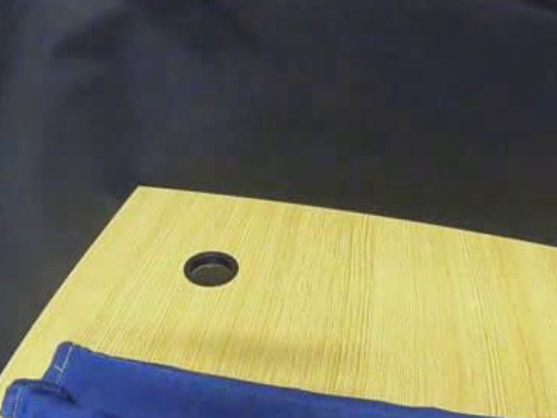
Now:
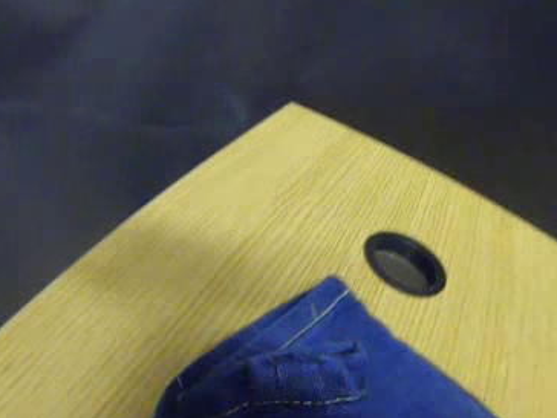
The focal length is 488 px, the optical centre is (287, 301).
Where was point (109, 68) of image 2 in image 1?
[13, 208]
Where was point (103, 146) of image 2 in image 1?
[32, 255]
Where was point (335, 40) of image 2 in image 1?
[129, 148]
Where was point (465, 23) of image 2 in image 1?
[191, 109]
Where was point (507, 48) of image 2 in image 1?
[223, 113]
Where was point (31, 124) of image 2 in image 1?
out of view
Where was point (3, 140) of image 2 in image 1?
out of view
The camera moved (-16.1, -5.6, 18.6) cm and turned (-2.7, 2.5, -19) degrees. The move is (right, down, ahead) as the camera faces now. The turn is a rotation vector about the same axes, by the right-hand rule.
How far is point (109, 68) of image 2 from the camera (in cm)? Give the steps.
In image 1: (13, 208)
Lens distortion: too large to triangulate
Estimated depth ≈ 33.6 cm
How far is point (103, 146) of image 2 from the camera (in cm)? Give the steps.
In image 1: (32, 255)
Lens distortion: too large to triangulate
Estimated depth ≈ 38.5 cm
